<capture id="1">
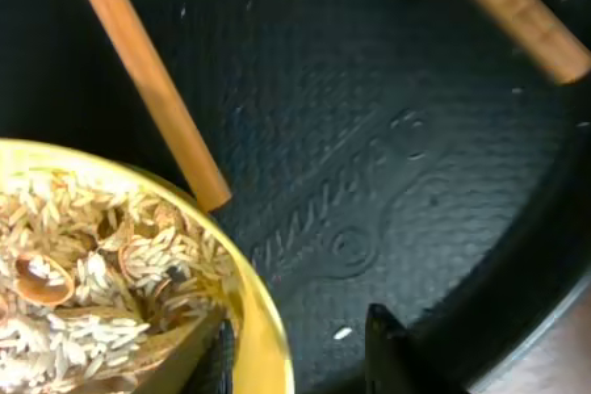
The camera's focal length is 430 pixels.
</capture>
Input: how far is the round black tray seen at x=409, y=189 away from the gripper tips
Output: Distance is 6.9 centimeters.
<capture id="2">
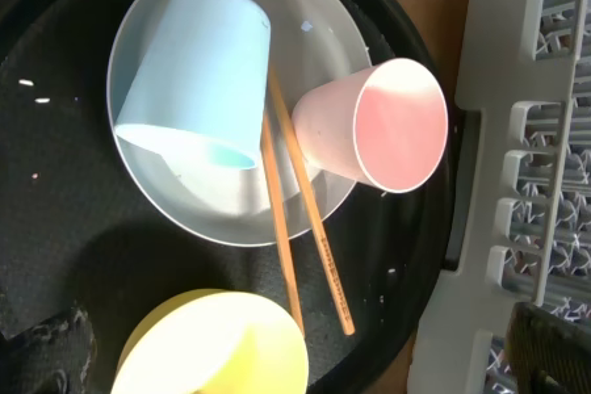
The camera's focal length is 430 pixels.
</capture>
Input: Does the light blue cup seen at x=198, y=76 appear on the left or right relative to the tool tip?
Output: The answer is left.
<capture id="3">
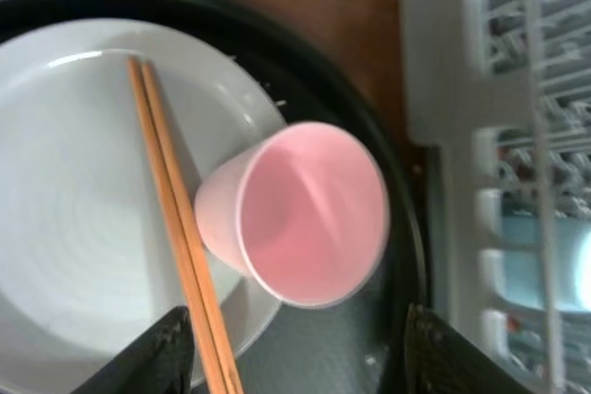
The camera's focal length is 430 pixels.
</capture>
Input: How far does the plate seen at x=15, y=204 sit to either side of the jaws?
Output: 13.5 centimeters left.
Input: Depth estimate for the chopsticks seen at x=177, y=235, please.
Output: The chopsticks seen at x=177, y=235 sit about 22.3 centimeters away.
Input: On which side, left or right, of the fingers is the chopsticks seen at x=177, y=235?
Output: Pretty sure it's left.
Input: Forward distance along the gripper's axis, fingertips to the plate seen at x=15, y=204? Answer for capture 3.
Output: It's 10.3 centimeters.
